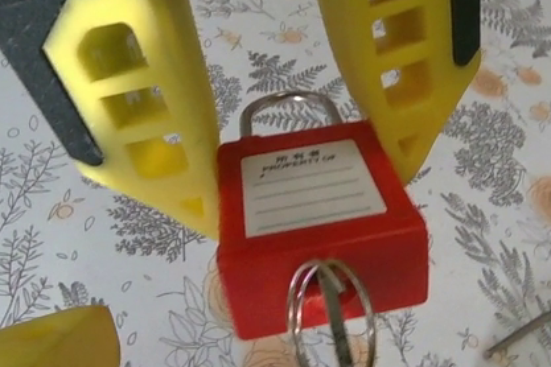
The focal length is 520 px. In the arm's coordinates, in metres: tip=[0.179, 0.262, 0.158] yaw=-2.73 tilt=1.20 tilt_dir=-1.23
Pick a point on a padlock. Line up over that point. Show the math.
Padlock: at (308, 196)
Going straight down, the gripper lands at: (338, 329)
Offset right in the image ≈ -0.007 m
Offset up in the image ≈ 0.024 m
Image right, in the arm's axes = (cos(yaw), sin(yaw)) = (cos(-2.73), sin(-2.73)) = (-0.916, -0.400)
Image up, in the arm's axes = (-sin(yaw), cos(yaw)) = (0.400, -0.916)
Move = offset right × image right + offset up × image up = -0.007 × (-0.916, -0.400) + 0.024 × (0.400, -0.916) = (0.016, -0.019) m
New position = tip + move = (0.179, 0.262) + (0.016, -0.019) = (0.195, 0.243) m
Distance to move = √(0.016² + (-0.019)²) = 0.025 m
Already lined up (within 0.02 m)? 0.025 ≥ 0.02, so no
